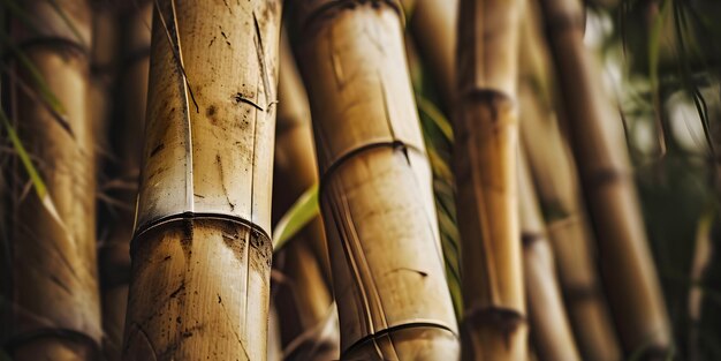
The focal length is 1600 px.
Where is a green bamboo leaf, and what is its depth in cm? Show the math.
Position in the image: (296, 217)
Edges: (273, 249), (317, 183)
Apparent size = √((317 - 273)² + (249 - 183)²) = 79 px
Physical size ≈ 6.5 cm
Depth = focal length × physical size / apparent size = 1600 × 6.5 / 79 = 131.6 cm
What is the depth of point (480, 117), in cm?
138.9
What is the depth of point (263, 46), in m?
1.110
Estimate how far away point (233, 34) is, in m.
1.093
